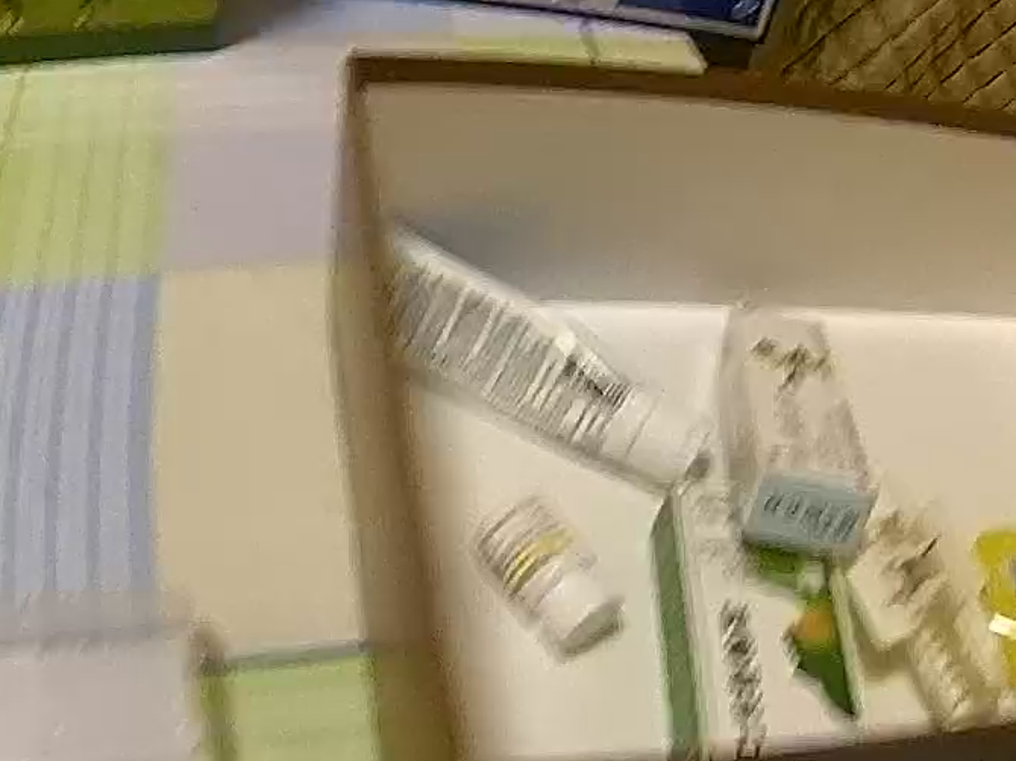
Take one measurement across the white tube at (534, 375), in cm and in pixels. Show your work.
Real size: about 4.3 cm
Opposite edges: (508, 423), (565, 320)
Apparent size = sqrt((565 - 508)^2 + (423 - 320)^2) = 118 px
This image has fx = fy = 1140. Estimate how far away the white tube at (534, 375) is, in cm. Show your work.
Distance from the camera = focal length * real size / apparent size = 1140 * 4.3 / 118 = 41.5 cm
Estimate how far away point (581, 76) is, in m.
0.355
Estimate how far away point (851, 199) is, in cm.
41.2
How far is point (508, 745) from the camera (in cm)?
34.0
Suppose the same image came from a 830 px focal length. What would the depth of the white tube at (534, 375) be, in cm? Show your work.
Distance from the camera = focal length * real size / apparent size = 830 * 4.3 / 118 = 30.2 cm
